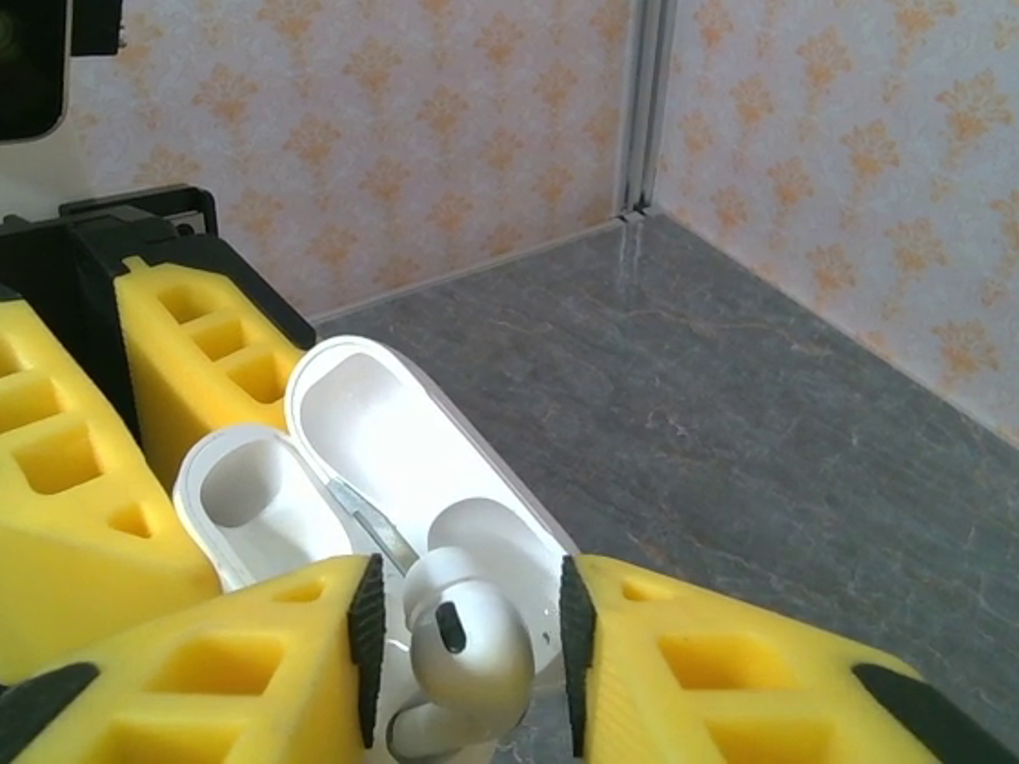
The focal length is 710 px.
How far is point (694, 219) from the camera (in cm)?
86.8
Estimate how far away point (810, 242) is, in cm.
71.6
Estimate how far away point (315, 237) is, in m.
0.775
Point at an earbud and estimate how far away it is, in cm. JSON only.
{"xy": [463, 641], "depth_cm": 8.7}
